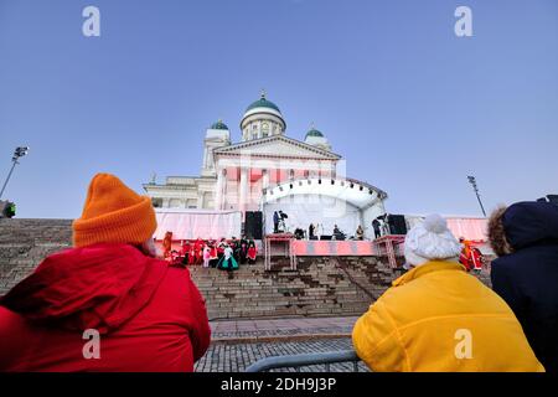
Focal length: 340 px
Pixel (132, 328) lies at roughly 1.13 m from the camera.
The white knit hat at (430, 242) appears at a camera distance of 1.34 m.
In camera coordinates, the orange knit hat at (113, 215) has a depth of 1.22 m.
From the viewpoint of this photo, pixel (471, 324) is 1.21 m away.
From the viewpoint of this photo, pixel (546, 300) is 1.35 m away.
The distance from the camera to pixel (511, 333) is 1.21 m.
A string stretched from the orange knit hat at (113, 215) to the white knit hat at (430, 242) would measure 1.22 m.
